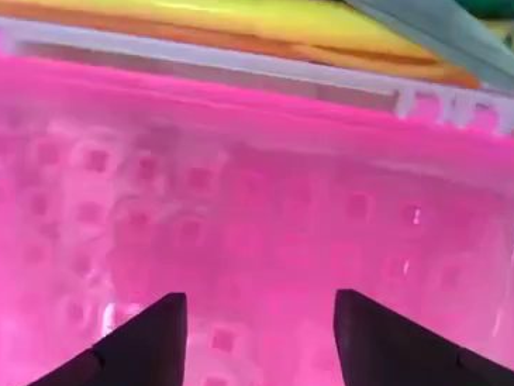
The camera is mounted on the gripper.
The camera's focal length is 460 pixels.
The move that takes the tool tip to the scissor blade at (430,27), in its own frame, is 4.7 cm to the right, 6.6 cm up and 4.0 cm forward.
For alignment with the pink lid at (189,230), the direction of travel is left.
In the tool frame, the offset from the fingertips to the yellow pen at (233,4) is 0.7 cm to the left, 7.3 cm up and 4.8 cm forward.
